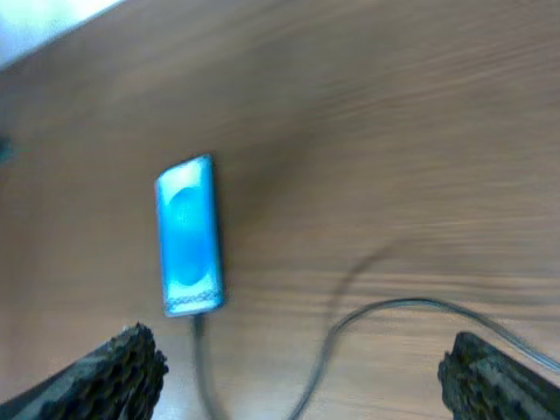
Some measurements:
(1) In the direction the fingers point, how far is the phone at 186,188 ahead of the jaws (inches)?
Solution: 12.0 inches
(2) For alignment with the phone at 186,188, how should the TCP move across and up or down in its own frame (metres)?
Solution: 0.130 metres to the left and 0.077 metres down
